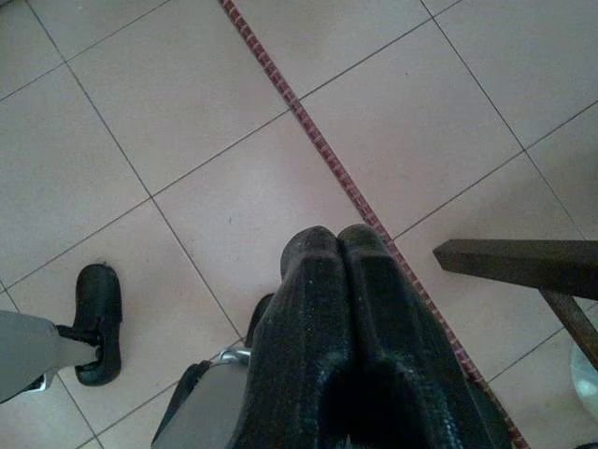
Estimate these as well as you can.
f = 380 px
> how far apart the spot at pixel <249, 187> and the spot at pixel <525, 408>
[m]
0.636 m
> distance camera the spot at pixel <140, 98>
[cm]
Roughly 67.4 cm from the viewpoint.
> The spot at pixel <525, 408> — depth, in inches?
Estimated at 26.2 in.
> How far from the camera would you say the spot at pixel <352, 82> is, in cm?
68.9 cm.
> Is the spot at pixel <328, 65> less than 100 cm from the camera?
Yes
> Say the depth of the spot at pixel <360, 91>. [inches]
Estimated at 27.1 in.
